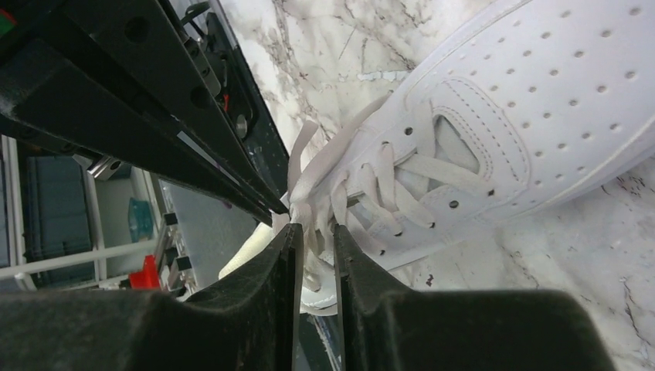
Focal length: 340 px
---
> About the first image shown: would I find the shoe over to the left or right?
right
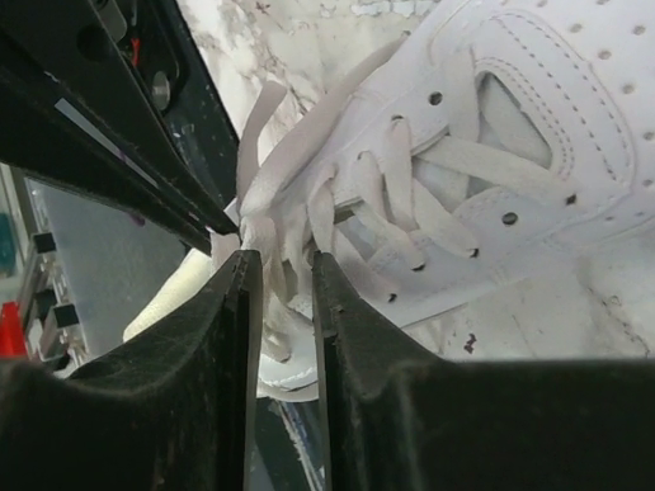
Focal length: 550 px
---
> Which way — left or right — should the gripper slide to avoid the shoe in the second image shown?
left
